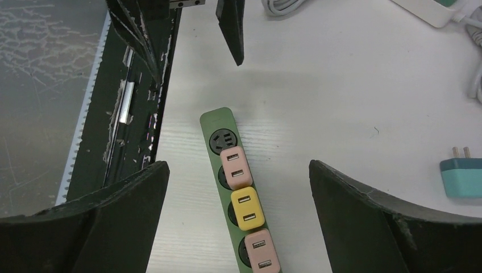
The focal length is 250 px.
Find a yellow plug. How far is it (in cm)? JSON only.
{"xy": [246, 206], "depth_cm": 24.6}
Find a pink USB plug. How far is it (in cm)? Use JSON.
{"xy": [233, 156], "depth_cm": 26.5}
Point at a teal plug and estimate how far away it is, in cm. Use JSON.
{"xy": [461, 170], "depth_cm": 28.4}
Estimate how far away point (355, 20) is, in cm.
39.1
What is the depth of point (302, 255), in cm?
29.6
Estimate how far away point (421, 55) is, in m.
0.362
